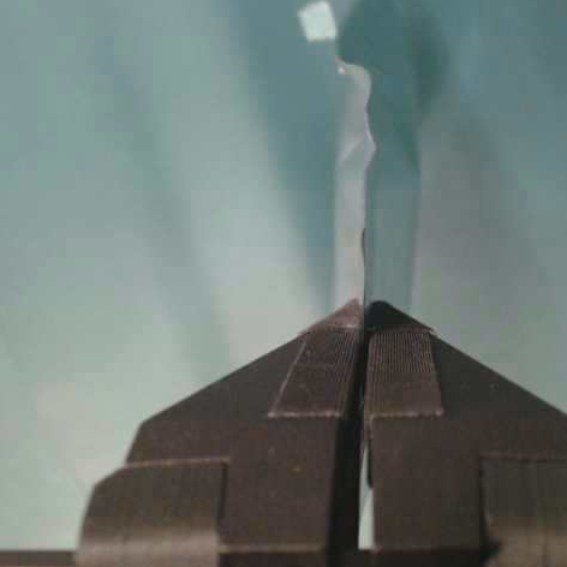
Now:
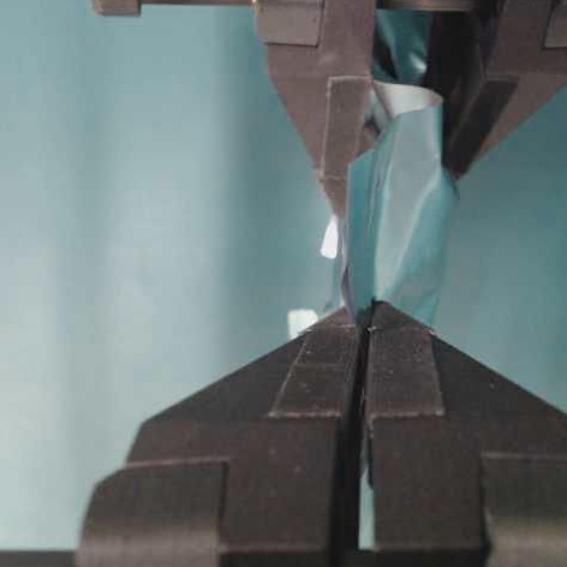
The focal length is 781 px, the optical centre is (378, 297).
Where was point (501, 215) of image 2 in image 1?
[519, 50]
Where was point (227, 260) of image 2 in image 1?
[280, 189]
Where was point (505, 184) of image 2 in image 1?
[509, 15]
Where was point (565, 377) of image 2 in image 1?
out of view
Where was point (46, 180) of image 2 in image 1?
[106, 164]
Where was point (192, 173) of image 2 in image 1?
[220, 112]
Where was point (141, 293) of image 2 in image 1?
[218, 248]
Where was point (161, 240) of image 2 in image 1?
[217, 189]
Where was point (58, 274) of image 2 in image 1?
[144, 252]
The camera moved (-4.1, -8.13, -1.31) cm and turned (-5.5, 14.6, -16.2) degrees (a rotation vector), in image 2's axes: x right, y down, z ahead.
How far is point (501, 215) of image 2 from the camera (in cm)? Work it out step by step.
In image 1: (519, 50)
Lens distortion: small
Corrected for the turn = (519, 50) rotated by (5.5, -14.6, 16.2) degrees = (397, -5)
Disparity in y = -5 − 215 = -220 px
Pixels from centre = -5 − 297 = -302 px
Depth = (focal length × move down − pixels from centre × move ahead) / disparity = (781 × (-8.13) − (-302) × (-1.31)) / (-220) = (-6349.53 − 395.62) / (-220) = -6745.15 / (-220) = 30.7 cm
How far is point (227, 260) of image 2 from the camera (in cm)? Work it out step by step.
In image 1: (280, 189)
Lens distortion: small
Corrected for the turn = (280, 189) rotated by (5.5, -14.6, 16.2) degrees = (114, 48)
Disparity in y = 48 − 260 = -212 px
Pixels from centre = 48 − 297 = -249 px
Depth = (focal length × move down − pixels from centre × move ahead) / disparity = (781 × (-8.13) − (-249) × (-1.31)) / (-212) = (-6349.53 − 326.19) / (-212) = -6675.72 / (-212) = 31.5 cm
